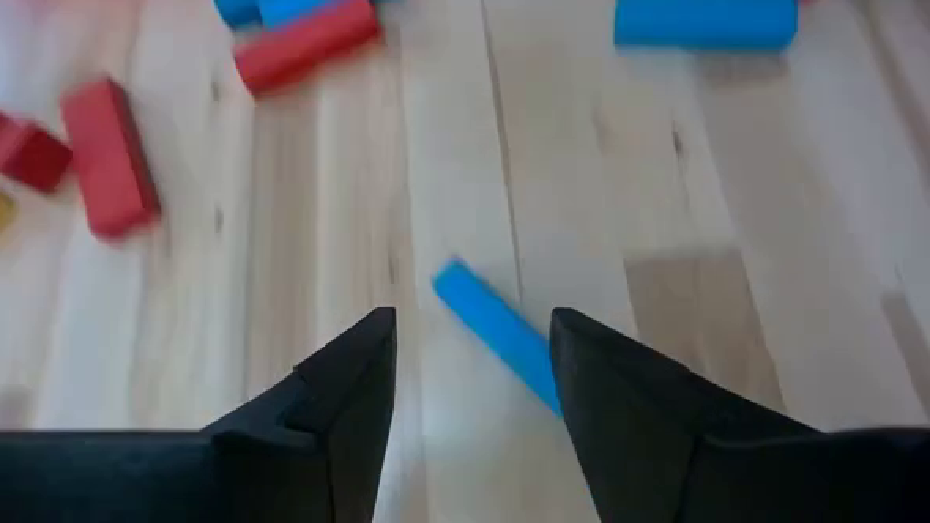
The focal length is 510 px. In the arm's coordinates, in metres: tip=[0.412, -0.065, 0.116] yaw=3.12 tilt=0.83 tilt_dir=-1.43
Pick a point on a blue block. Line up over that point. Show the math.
Blue block: pixel (497, 336)
Spot straight below the gripper: (503, 408)
Offset right in the picture ≈ 0.001 m
Offset up in the picture ≈ 0.021 m
Picture right, in the arm's axes = (cos(yaw), sin(yaw)) = (cos(3.12), sin(3.12)) = (-1.000, 0.022)
Picture up, in the arm's axes = (-sin(yaw), cos(yaw)) = (-0.022, -1.000)
Move = offset right × picture right + offset up × picture up = 0.001 × (-1.000, 0.022) + 0.021 × (-0.022, -1.000) = (-0.001, -0.021) m
Goal = tip + move = (0.412, -0.065) + (-0.001, -0.021) = (0.411, -0.086) m
Length of the move = √((-0.001)² + (-0.021)²) = 0.021 m
Already lined up (within 0.02 m)? 0.021 ≥ 0.02, so no
